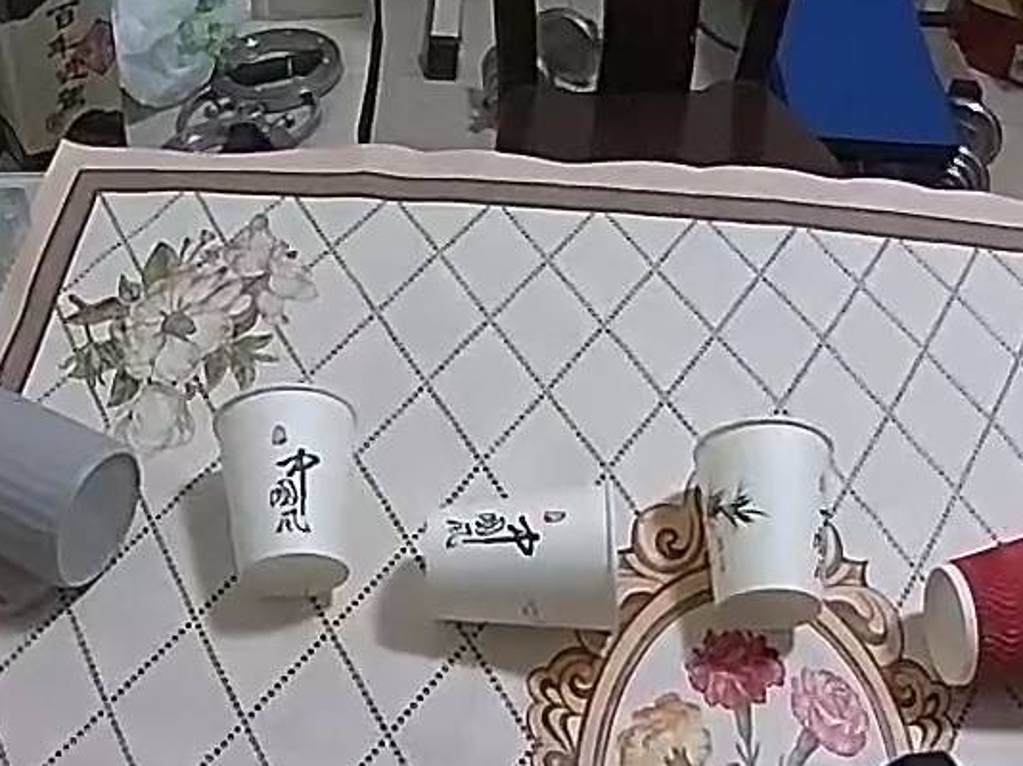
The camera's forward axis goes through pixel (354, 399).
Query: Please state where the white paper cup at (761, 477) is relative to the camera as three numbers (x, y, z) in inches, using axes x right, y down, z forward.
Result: (7.4, 1.1, 21.5)
